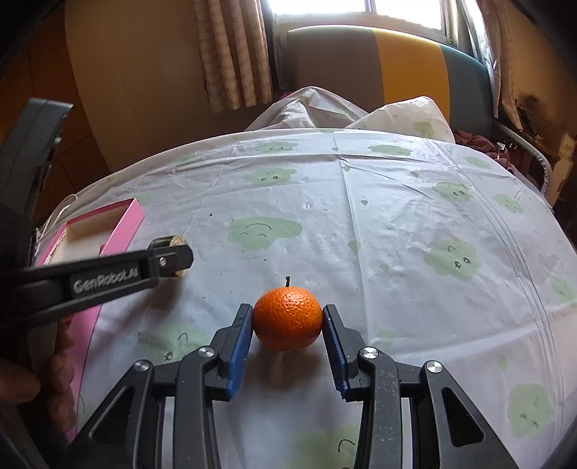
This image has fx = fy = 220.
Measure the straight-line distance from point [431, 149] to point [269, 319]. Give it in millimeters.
381 millimeters.
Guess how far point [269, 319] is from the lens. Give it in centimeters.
10.6 centimeters.
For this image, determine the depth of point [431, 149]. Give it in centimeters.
29.2 centimeters.
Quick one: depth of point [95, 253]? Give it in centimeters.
20.9 centimeters.
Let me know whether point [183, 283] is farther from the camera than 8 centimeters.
Yes.
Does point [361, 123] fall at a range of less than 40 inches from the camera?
Yes.
